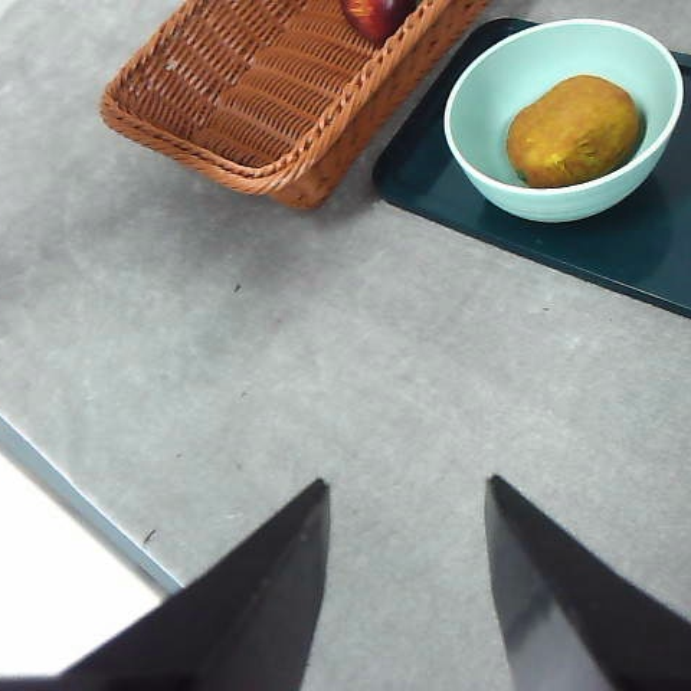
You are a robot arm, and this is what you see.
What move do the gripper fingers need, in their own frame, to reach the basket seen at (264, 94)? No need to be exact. left: 106 millimetres, up: 70 millimetres, forward: 421 millimetres
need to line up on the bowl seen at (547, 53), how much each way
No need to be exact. right: 82 millimetres, up: 92 millimetres
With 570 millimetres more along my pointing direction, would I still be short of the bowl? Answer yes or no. no
